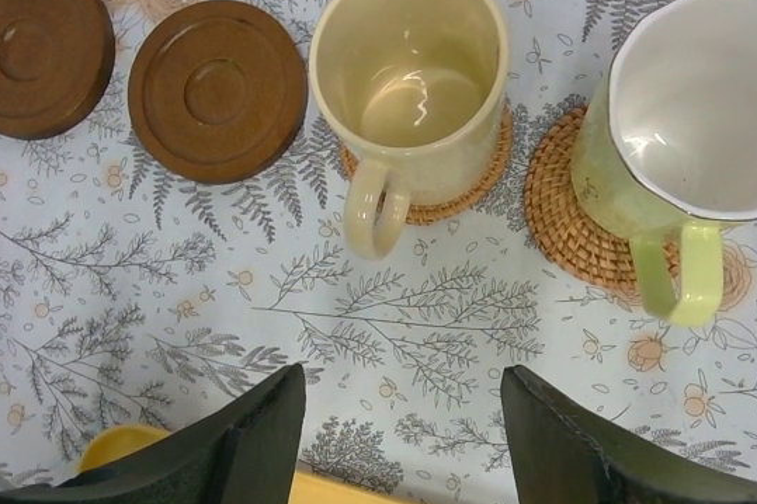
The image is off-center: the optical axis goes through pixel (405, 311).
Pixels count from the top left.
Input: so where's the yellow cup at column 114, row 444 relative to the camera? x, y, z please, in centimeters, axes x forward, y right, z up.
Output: 32.1, -17.1, -7.9
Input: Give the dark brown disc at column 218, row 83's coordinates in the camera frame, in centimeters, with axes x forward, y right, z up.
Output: 32.7, -11.2, 13.6
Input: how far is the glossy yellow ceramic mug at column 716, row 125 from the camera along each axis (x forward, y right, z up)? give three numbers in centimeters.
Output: 25.6, 14.6, 8.7
